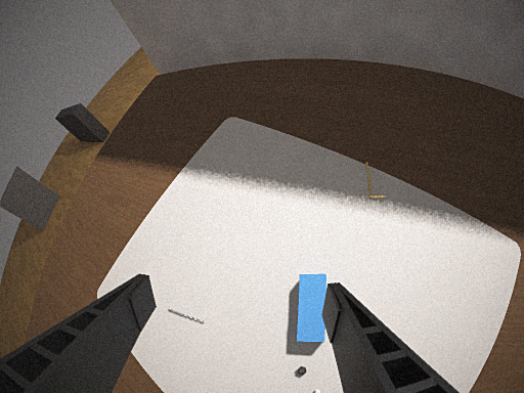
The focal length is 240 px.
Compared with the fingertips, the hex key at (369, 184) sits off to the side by 150 mm to the right.
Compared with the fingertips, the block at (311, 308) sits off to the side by 61 mm to the right.
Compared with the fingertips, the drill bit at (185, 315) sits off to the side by 96 mm to the left.
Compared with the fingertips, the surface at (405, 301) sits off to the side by 172 mm to the right.
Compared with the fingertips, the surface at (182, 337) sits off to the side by 100 mm to the left.
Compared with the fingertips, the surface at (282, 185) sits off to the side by 35 mm to the right.
